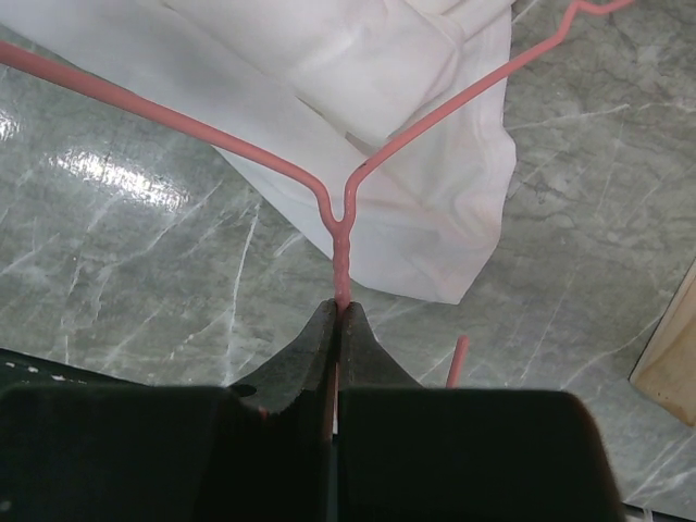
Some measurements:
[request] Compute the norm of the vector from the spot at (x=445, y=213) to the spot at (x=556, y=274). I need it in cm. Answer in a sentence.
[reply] That's roughly 9.7 cm.
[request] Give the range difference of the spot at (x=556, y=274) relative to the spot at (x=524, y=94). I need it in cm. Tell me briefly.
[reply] Roughly 4.1 cm farther from the camera.
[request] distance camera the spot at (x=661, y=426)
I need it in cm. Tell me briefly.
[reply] Somewhere near 34.2 cm.
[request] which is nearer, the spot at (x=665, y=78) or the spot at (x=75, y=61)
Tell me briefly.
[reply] Going with the spot at (x=75, y=61).
